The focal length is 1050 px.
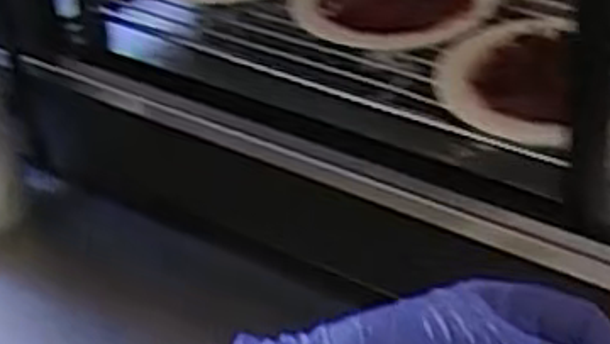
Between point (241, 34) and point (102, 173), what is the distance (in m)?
0.185

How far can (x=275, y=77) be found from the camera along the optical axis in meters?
0.749

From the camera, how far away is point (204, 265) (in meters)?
0.838

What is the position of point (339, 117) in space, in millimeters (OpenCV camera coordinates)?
(24, -37, 722)

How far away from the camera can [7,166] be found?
2.759ft

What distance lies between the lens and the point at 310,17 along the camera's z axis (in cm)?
77.0

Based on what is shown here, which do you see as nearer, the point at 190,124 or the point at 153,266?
the point at 190,124

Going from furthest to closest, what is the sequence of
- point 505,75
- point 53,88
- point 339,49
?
point 53,88
point 339,49
point 505,75

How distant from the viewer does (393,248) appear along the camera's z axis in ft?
2.309

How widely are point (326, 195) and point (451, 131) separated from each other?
0.099 metres

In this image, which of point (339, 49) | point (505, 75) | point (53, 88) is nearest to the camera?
point (505, 75)

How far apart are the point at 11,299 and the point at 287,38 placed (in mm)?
302

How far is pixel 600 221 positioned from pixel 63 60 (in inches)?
17.32

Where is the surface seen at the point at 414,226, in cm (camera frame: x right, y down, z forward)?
(7.0, 3.5, 67.4)

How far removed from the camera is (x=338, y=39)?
760 millimetres

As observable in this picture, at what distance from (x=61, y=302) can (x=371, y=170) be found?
29.6cm

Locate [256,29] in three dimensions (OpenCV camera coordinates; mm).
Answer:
(-37, -109, 800)

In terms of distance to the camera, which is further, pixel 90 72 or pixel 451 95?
pixel 90 72

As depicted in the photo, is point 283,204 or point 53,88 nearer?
point 283,204

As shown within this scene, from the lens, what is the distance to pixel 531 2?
2.509ft

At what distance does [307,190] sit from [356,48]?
0.112 meters

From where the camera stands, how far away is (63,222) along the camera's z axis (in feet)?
2.949

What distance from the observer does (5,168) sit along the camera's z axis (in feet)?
2.754
